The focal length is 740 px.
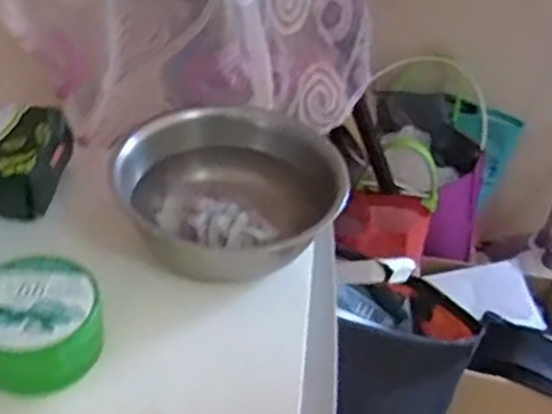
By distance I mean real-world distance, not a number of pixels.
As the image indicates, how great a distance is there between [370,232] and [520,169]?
59.6cm

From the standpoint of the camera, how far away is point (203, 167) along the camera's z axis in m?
0.711

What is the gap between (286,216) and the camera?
722mm

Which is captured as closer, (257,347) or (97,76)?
(97,76)

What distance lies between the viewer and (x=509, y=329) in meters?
1.421

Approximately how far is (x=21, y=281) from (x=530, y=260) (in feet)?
4.713

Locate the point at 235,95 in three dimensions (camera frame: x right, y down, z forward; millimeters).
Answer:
(-39, -107, 702)

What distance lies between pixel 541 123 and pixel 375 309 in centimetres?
76.3

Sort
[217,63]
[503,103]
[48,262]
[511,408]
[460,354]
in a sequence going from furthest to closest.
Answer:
[503,103] → [511,408] → [460,354] → [217,63] → [48,262]

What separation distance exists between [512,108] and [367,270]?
0.831 m

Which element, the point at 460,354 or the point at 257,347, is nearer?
the point at 257,347

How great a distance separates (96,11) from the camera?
545mm

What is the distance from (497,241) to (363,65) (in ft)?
3.044

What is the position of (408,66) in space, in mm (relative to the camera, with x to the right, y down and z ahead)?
(292, -313, 1663)

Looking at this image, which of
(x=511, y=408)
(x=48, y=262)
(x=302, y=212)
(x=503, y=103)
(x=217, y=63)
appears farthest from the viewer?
(x=503, y=103)

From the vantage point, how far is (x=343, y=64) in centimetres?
100.5

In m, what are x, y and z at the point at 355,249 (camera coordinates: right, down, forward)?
(0.128, 0.069, 1.235)

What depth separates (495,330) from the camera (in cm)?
141.1

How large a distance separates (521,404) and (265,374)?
0.780m

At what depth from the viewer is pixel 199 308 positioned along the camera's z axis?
70.9 centimetres

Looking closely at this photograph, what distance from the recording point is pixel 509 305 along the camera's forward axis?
1499mm

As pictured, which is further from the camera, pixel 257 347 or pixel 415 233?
pixel 415 233

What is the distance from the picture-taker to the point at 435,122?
67.31 inches
